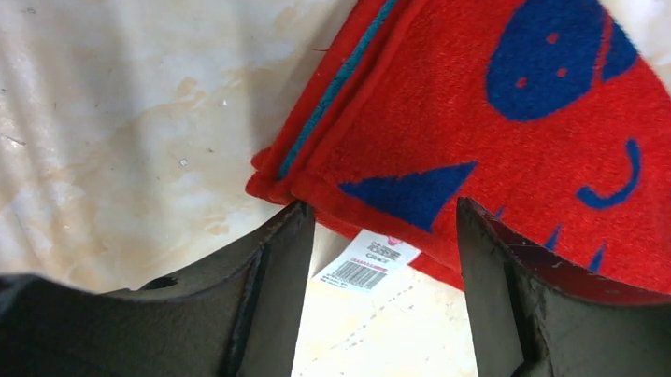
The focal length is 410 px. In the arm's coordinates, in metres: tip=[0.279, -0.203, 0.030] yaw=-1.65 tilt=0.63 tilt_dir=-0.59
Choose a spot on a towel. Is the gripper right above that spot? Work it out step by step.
Towel: pixel (492, 100)
Spot straight below the gripper: (375, 197)
Gap right in the image ~ 0.051 m
Gap up in the image ~ 0.034 m
Image right, in the arm's axes = (cos(yaw), sin(yaw)) = (cos(-1.65), sin(-1.65)) = (-0.079, -0.997)
Image up, in the arm's axes = (-sin(yaw), cos(yaw)) = (0.997, -0.079)
Move = gap right * image right + gap up * image up = 0.051 * (-0.079, -0.997) + 0.034 * (0.997, -0.079) = (0.030, -0.054) m
Target = tip + move = (0.279, -0.203) + (0.030, -0.054) = (0.309, -0.257) m
Length of the move = sqrt(0.030**2 + (-0.054)**2) = 0.062 m
Lined up (within 0.02 m)? 0.062 >= 0.02, so no
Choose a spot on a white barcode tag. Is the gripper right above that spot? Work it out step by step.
White barcode tag: pixel (376, 254)
Spot straight below the gripper: (375, 197)
Gap right in the image ~ 0.003 m
Gap up in the image ~ -0.032 m
Image right, in the arm's axes = (cos(yaw), sin(yaw)) = (cos(-1.65), sin(-1.65)) = (-0.079, -0.997)
Image up, in the arm's axes = (-sin(yaw), cos(yaw)) = (0.997, -0.079)
Move = gap right * image right + gap up * image up = 0.003 * (-0.079, -0.997) + (-0.032) * (0.997, -0.079) = (-0.032, 0.000) m
Target = tip + move = (0.279, -0.203) + (-0.032, 0.000) = (0.247, -0.203) m
Length of the move = sqrt((-0.032)**2 + 0.000**2) = 0.032 m
Lined up (within 0.02 m)? 0.032 >= 0.02, so no
